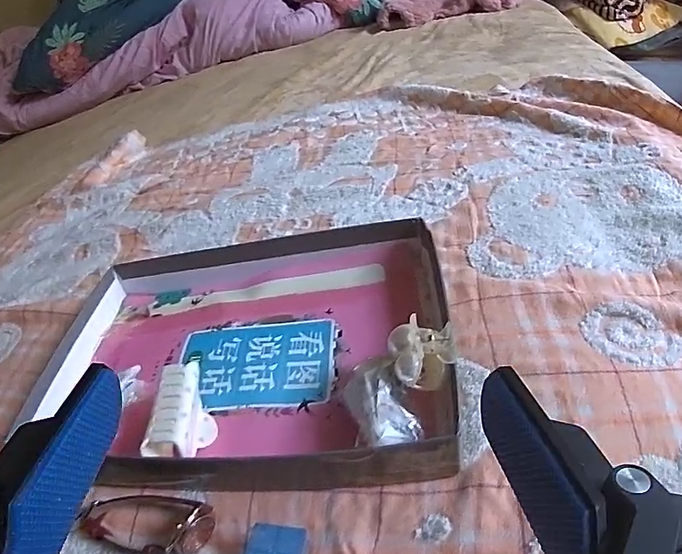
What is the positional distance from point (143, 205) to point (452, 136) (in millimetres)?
430

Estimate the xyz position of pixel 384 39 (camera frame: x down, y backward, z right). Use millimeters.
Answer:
(-618, -1245, 121)

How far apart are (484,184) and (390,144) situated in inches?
7.13

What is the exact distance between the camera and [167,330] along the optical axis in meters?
0.429

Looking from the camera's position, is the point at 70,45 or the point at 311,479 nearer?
the point at 311,479

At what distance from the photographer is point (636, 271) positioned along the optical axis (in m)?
0.366

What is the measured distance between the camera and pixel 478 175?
54.3cm

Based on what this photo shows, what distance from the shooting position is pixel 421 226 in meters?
0.425

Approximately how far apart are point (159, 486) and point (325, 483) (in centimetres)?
10.8

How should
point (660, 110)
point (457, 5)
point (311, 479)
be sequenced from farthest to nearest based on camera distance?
point (457, 5)
point (660, 110)
point (311, 479)

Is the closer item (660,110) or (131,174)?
(660,110)

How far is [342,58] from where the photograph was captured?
3.800 ft

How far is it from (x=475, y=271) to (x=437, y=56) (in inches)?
29.50

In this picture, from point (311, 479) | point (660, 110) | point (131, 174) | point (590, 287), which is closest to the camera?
point (311, 479)

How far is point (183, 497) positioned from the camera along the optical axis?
0.291m

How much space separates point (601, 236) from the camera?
41.4cm

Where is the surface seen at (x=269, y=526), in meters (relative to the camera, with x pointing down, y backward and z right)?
(0.134, -0.250, -0.036)

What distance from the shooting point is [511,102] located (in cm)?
65.7

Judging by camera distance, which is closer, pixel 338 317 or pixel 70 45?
pixel 338 317

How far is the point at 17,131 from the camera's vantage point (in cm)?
143.4

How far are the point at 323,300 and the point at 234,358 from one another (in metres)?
0.090

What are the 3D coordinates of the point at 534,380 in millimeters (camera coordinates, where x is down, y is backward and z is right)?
(67, -305, 123)

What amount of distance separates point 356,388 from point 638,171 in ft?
1.251
